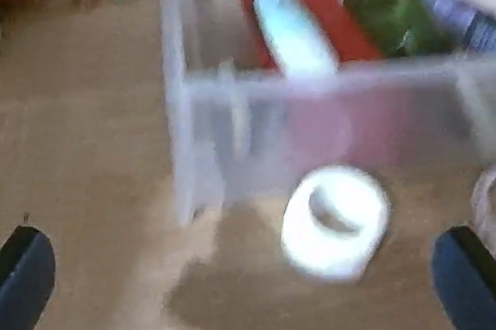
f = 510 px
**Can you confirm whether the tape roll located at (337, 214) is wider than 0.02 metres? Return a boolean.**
True

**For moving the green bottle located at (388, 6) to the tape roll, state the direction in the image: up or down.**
Down

